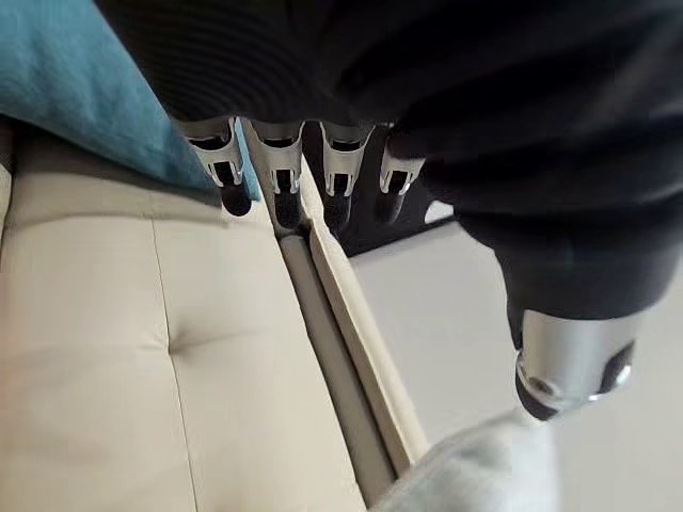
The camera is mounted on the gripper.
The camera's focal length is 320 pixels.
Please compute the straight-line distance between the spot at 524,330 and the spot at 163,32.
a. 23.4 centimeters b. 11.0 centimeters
b
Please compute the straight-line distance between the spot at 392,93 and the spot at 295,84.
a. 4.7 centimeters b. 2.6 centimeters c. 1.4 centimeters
b
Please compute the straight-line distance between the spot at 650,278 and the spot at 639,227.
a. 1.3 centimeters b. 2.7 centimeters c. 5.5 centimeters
a
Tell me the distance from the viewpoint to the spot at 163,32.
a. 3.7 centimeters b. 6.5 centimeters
b
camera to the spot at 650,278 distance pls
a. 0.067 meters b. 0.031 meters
a
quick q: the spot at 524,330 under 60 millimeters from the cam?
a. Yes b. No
b
